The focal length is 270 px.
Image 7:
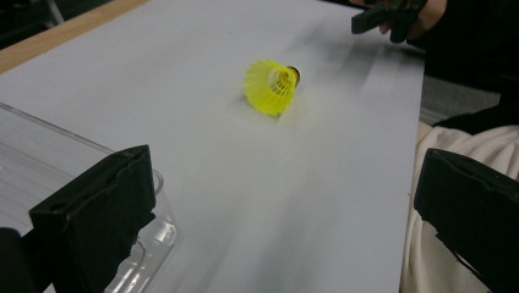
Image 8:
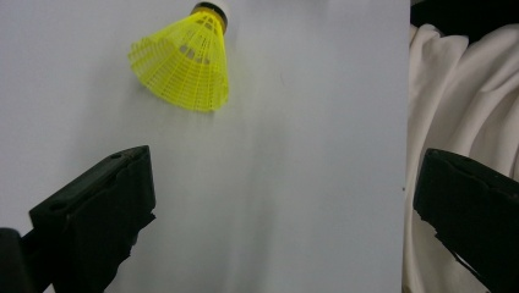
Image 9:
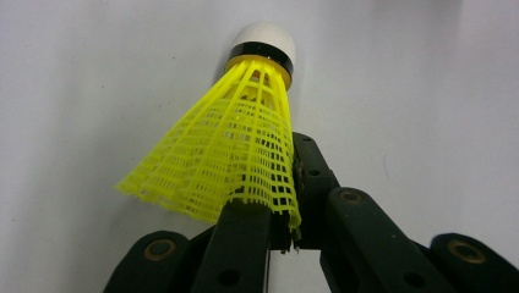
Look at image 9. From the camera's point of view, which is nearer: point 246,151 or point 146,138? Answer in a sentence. Point 246,151 is the nearer one.
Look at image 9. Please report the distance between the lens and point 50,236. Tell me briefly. Looks like 10.8 cm.
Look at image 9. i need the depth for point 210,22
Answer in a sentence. I'd estimate 12.4 cm.
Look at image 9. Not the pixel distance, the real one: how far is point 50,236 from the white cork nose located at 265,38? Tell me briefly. roughly 11.5 cm
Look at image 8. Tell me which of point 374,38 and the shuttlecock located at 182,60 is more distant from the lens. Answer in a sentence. The more distant is point 374,38.
